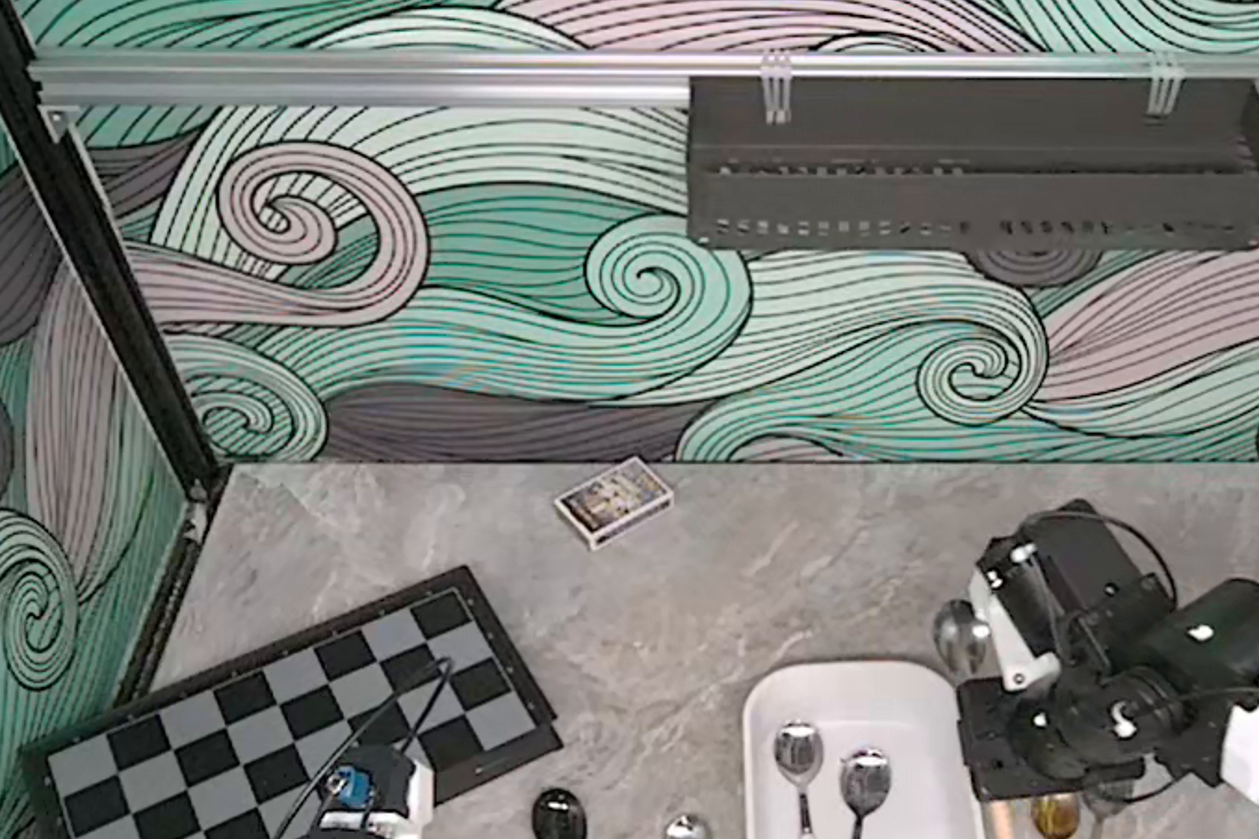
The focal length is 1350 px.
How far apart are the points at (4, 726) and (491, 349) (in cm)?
48.9
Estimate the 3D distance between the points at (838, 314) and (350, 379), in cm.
43.7
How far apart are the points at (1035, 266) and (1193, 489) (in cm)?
26.5
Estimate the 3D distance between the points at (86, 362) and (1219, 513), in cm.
97.3
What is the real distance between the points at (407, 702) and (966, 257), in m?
0.579
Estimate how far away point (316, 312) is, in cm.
115.9
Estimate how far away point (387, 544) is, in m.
1.190
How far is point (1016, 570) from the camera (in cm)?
66.3
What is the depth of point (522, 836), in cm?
99.7
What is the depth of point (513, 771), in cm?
103.0
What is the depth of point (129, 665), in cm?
115.5
